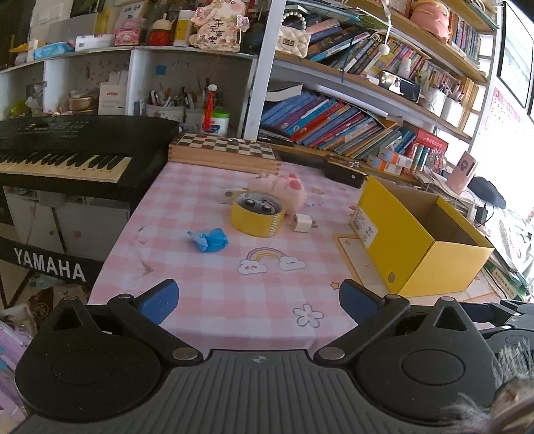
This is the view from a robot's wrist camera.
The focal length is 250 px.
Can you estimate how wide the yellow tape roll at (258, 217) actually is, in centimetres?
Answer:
8.3 cm
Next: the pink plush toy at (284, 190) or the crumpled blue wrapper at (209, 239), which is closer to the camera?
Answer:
the crumpled blue wrapper
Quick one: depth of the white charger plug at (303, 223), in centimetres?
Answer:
43.4 cm
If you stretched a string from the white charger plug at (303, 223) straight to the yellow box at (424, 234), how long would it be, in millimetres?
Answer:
208 mm
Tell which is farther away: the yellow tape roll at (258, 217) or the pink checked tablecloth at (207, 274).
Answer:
the yellow tape roll
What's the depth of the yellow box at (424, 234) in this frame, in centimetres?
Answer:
29.8 cm
